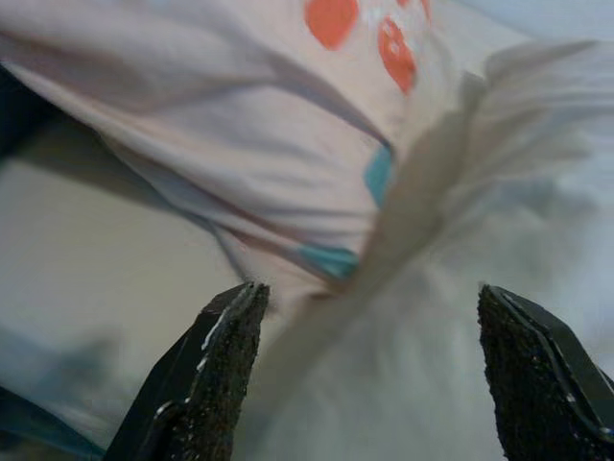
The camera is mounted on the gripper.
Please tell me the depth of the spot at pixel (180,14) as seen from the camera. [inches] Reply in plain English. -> The camera sees the spot at pixel (180,14) at a depth of 8.2 inches.
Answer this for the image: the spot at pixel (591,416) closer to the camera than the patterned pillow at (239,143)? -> Yes
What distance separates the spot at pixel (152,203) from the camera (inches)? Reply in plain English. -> In this image, the depth of the spot at pixel (152,203) is roughly 12.0 inches.
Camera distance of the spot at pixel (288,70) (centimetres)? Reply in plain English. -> From where the picture was taken, the spot at pixel (288,70) is about 24.1 centimetres away.
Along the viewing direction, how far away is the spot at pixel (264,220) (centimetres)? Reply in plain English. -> The camera sees the spot at pixel (264,220) at a depth of 28.0 centimetres.
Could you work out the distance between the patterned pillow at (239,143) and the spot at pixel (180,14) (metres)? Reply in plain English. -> The vector from the patterned pillow at (239,143) to the spot at pixel (180,14) has a length of 0.079 metres.
